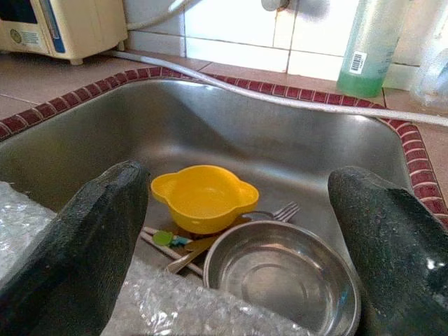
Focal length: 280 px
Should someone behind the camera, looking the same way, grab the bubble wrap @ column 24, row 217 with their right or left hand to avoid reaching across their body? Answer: left
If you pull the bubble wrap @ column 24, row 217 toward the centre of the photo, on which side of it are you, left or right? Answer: right
